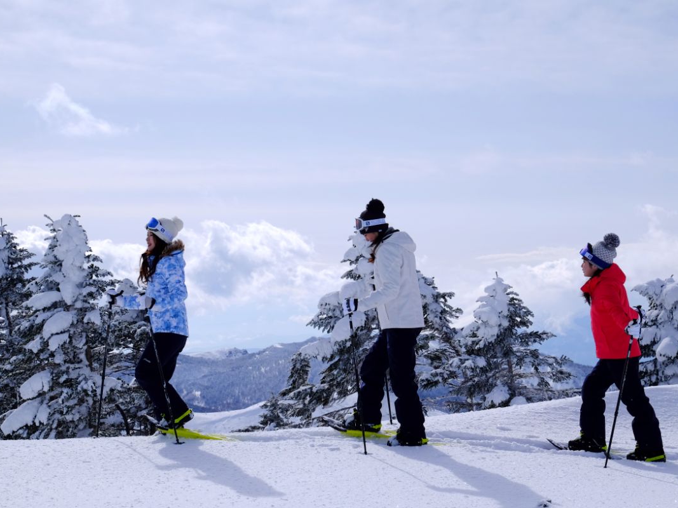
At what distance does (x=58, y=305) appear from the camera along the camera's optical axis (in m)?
19.9

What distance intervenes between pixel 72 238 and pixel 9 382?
6.51 m

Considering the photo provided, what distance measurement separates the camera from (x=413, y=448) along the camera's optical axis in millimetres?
6649

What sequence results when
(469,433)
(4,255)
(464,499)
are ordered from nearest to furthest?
1. (464,499)
2. (469,433)
3. (4,255)

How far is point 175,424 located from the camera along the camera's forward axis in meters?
7.11

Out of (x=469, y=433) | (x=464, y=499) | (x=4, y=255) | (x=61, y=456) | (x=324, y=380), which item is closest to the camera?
(x=464, y=499)

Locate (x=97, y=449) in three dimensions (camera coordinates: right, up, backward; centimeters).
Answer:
(-258, -209, -648)

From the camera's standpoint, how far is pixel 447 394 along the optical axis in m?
23.7

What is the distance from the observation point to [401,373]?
6575 mm

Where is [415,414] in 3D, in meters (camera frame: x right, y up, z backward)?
(0.83, -1.76, -6.73)

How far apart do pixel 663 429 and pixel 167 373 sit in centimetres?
654

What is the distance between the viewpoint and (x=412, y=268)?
6645mm

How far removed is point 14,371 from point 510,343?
17845mm

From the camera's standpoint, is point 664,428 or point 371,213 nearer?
point 371,213

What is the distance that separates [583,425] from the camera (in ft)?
23.0

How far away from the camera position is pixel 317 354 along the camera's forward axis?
756 inches

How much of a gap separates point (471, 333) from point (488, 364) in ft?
4.25

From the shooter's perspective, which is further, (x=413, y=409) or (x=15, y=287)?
(x=15, y=287)

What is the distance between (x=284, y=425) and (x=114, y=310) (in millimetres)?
7515

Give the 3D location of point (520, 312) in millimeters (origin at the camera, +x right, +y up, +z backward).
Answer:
(6977, -2244, -23818)

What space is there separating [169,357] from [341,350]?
13.0 meters

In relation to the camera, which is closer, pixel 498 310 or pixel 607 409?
pixel 607 409

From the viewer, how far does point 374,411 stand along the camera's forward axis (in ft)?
23.9
